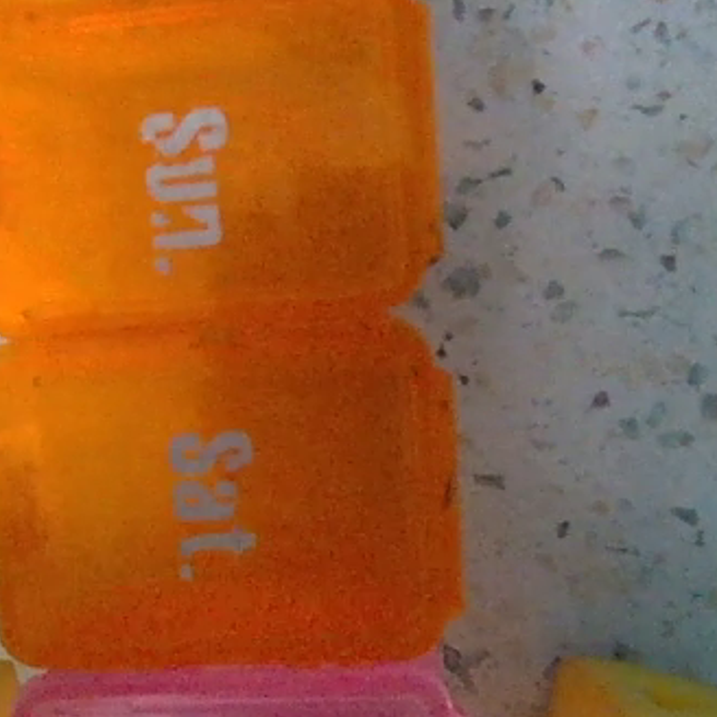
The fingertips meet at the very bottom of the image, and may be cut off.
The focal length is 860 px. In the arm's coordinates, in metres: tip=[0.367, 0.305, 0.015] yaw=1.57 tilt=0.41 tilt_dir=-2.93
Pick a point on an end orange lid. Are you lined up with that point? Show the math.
End orange lid: pixel (197, 140)
Going straight down, the gripper lands at: (284, 702)
Offset right in the image ≈ -0.004 m
Offset up in the image ≈ 0.056 m
Image right, in the arm's axes = (cos(yaw), sin(yaw)) = (cos(1.57), sin(1.57)) = (0.001, 1.000)
Image up, in the arm's axes = (-sin(yaw), cos(yaw)) = (-1.000, 0.001)
Move = offset right · image right + offset up · image up = -0.004 · (0.001, 1.000) + 0.056 · (-1.000, 0.001) = (-0.056, -0.004) m
Goal = tip + move = (0.367, 0.305) + (-0.056, -0.004) = (0.311, 0.301) m
Distance to move = √((-0.056)² + (-0.004)²) = 0.056 m
Lined up (within 0.02 m)? 0.056 ≥ 0.02, so no
